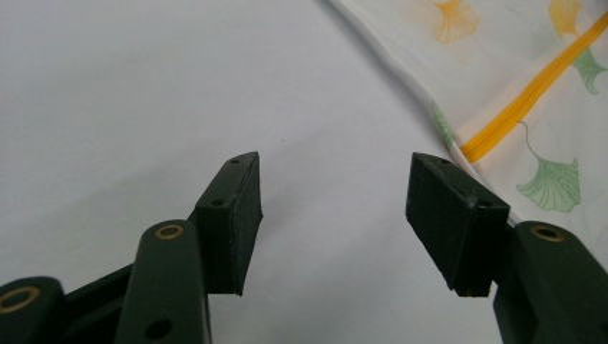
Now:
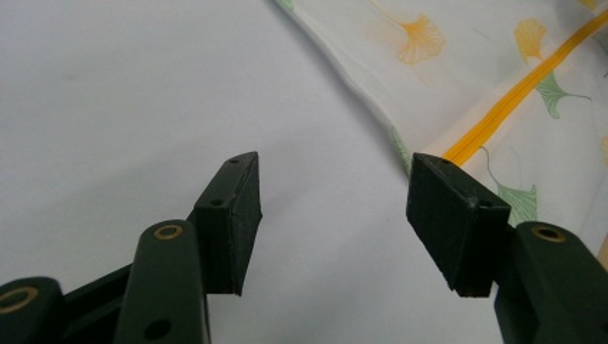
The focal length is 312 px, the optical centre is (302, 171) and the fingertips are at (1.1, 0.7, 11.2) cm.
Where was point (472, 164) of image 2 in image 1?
[511, 138]
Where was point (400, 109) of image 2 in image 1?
[439, 85]
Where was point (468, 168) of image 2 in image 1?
[505, 143]
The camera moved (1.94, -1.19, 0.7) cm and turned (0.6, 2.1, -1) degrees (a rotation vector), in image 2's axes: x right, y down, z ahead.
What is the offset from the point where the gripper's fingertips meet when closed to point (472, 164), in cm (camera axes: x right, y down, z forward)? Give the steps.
Match in image 1: (511, 138)
Lens distortion: small
Without the rotation = (511, 138) rotated by (-0.6, -2.1, 1) degrees = (495, 145)
Disparity in x = 495 − 472 = 23 px
Pixels from centre = 495 − 302 = 193 px
Depth = (focal length × move right − pixels from centre × move ahead) ÷ disparity = (312 × 1.94 − 193 × 0.7) ÷ 23 = (605.28 − 135.1) ÷ 23 = 470.18 ÷ 23 = 20.4 cm
Right of the camera = (x − centre x) × depth ÷ focal length = (472 − 302) × 20.4 ÷ 312 = 11.1 cm
Down from the camera = (y − centre y) × depth ÷ focal length = (164 − 171) × 20.4 ÷ 312 = -0.5 cm
Offset = (right, down, depth) − fingertips = (11.1, -0.5, 20.4) − (1.1, 0.7, 11.2) = (10.0, -1.2, 9.2) cm
Between the fingers? no
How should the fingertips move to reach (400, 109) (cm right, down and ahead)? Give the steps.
Match in image 1: (439, 85)
Lens distortion: small
Without the rotation = (439, 85) rotated by (-0.6, -2.1, 1) degrees = (427, 92)
Disparity in x = 427 − 400 = 27 px
Pixels from centre = 427 − 302 = 125 px
Depth = (focal length × move right − pixels from centre × move ahead) ÷ disparity = (312 × 1.94 − 125 × 0.7) ÷ 27 = (605.28 − 87.5) ÷ 27 = 517.78 ÷ 27 = 19.2 cm
Right of the camera = (x − centre x) × depth ÷ focal length = (400 − 302) × 19.2 ÷ 312 = 6.0 cm
Down from the camera = (y − centre y) × depth ÷ focal length = (109 − 171) × 19.2 ÷ 312 = -3.8 cm
Offset = (right, down, depth) − fingertips = (6.0, -3.8, 19.2) − (1.1, 0.7, 11.2) = (4.9, -4.5, 8.0) cm
Between the fingers? no
